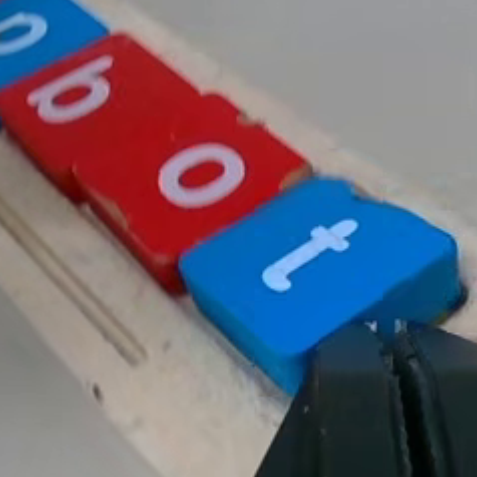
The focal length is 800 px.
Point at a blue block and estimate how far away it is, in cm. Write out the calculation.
Position in the image: (325, 259)
Edges: (219, 327), (425, 223)
Span in pixels = √((425 - 219)² + (327 - 223)²) = 231 px
True span ≈ 3.3 cm
Depth = focal length · true span / span in pixels = 800 · 3.3 / 231 = 11.4 cm
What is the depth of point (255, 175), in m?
0.130
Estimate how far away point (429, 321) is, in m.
0.117
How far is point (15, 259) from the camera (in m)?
0.133
